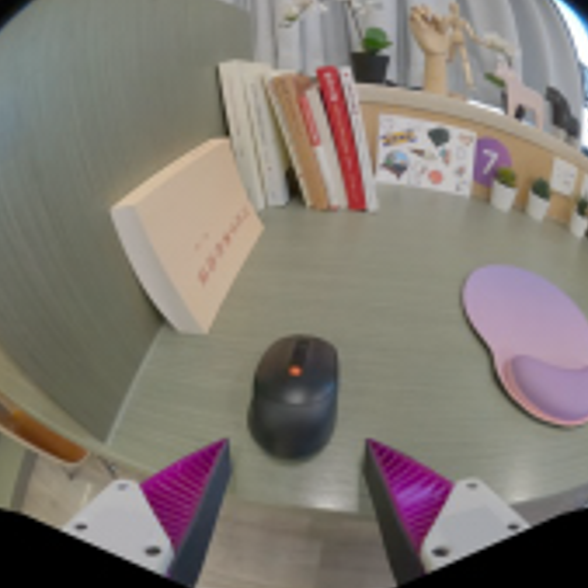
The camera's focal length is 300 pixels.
What is the true 3D distance from the surface at 325,391 to the surface at 158,168? Roughly is fine. Reply in plain English. Between the surface at 325,391 and the surface at 158,168, the distance is 27 centimeters.
Roughly how far is the surface at 485,210 from the surface at 346,300 in the actual scene? Roughly is fine. Reply in plain English. The vector from the surface at 485,210 to the surface at 346,300 has a length of 42 centimeters.
Range to the surface at 158,168? Roughly is fine. Reply in plain English. The surface at 158,168 appears at a camera distance of 27 centimeters.
Depth of the surface at 325,391 from the viewer? Roughly is fine. Reply in plain English. The distance from the camera to the surface at 325,391 is 21 centimeters.
Am I right that the surface at 168,509 is closer to the camera than the surface at 346,300, or not? yes
